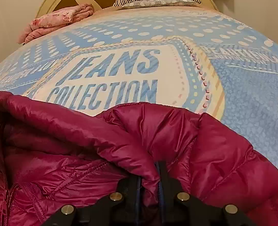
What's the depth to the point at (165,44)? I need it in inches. 11.9 in.
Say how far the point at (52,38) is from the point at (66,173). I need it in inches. 31.5 in
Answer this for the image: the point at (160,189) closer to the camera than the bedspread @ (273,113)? yes
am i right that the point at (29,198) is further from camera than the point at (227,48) no
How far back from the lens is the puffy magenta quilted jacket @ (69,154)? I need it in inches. It's roughly 4.8 in from the lens.
